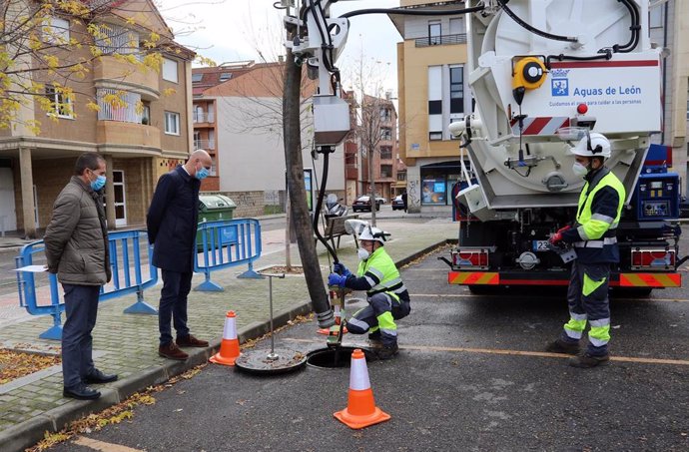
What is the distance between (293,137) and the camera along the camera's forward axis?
494 centimetres

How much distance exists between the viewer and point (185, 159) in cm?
3180

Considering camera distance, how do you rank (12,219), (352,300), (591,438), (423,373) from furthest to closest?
(12,219) → (352,300) → (423,373) → (591,438)

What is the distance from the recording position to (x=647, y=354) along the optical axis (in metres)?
5.12

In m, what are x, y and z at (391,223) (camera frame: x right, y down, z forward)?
(2.28, -0.14, 27.05)

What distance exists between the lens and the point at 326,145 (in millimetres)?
4711

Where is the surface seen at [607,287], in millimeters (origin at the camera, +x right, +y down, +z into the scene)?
(2309, 543, 4945)

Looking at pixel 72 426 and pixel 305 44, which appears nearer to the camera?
pixel 72 426

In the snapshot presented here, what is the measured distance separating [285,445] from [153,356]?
2.06 meters

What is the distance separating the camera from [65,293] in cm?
415

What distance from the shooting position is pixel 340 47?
4953 mm

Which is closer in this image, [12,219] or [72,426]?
[72,426]

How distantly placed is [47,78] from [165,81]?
23.2m

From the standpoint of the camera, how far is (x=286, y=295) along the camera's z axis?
26.3ft

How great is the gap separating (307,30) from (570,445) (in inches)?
150

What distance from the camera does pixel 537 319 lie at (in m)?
6.61

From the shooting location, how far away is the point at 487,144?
6.32 meters

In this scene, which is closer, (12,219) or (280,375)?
(280,375)

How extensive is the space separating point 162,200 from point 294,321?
8.36 ft

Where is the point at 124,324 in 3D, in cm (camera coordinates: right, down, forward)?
(-247, 111, 631)

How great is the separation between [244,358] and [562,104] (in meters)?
3.96

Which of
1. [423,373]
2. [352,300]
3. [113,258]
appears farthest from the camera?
[352,300]

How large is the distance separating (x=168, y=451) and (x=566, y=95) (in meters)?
4.77
